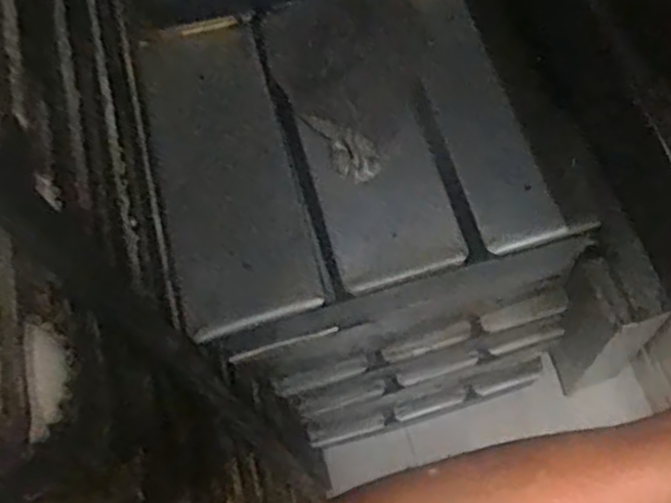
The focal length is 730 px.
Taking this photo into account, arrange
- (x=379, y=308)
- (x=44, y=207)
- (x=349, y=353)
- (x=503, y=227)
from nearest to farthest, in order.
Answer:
(x=44, y=207) → (x=503, y=227) → (x=379, y=308) → (x=349, y=353)

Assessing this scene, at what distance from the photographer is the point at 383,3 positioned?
84.7 centimetres

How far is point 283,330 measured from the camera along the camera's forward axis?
2.506 ft

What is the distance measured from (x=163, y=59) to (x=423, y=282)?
386mm

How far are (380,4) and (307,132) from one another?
7.66 inches

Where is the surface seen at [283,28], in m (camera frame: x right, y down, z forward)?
(-0.052, -0.249, 0.838)

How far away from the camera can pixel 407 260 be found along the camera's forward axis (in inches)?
28.50

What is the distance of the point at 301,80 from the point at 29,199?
0.376 meters

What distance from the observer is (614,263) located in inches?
39.30

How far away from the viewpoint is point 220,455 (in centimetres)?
73.1

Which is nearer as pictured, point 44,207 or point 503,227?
point 44,207

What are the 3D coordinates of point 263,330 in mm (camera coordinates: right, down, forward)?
(-65, 78, 756)

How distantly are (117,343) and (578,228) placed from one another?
43.3 centimetres

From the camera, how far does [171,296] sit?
67.8cm

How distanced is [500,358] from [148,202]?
0.605 meters

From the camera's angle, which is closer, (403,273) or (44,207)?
(44,207)

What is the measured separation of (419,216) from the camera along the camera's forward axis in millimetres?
722

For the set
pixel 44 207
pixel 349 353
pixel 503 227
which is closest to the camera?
pixel 44 207

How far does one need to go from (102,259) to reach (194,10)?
15.47 inches

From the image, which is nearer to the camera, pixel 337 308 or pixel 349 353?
pixel 337 308

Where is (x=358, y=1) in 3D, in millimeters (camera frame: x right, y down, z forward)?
(30, -289, 849)

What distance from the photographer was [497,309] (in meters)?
0.952

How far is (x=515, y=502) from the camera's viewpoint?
318mm
